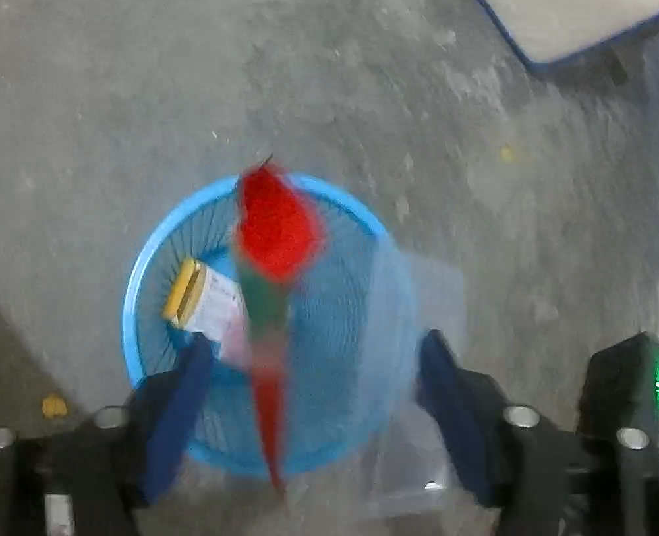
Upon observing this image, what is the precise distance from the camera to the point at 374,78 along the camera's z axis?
62.8cm

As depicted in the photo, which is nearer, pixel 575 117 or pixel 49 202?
pixel 49 202

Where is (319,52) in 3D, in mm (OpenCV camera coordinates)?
(-14, -346, 588)

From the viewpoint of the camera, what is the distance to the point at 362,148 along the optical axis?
610 mm

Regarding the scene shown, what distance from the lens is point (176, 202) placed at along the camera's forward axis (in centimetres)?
49.4

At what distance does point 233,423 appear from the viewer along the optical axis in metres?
0.374

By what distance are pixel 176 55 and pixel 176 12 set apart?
8.1cm

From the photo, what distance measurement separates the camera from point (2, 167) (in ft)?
1.285

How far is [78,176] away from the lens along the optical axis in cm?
43.9

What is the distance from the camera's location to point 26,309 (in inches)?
15.93

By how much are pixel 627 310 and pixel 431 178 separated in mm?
859

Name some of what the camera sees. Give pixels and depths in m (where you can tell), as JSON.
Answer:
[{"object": "floor", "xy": [184, 51], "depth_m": 0.498}, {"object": "blue mesh basket", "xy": [158, 248]}]

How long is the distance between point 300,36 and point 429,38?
283mm

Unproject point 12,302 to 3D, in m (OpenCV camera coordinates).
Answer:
(-0.399, 0.052, 0.397)

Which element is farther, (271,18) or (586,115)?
(586,115)

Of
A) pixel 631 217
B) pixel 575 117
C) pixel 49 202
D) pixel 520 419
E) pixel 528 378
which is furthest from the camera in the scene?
pixel 631 217

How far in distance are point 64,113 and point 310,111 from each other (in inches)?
14.16

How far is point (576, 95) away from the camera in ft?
3.017
